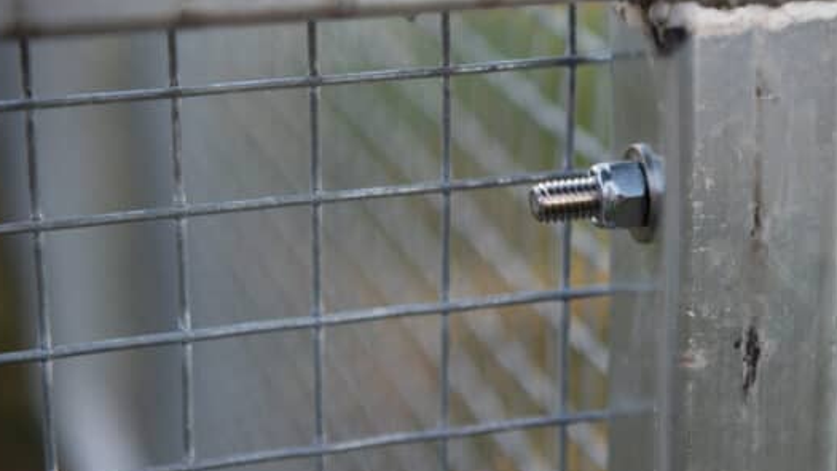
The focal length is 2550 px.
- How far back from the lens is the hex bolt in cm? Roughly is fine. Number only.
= 46
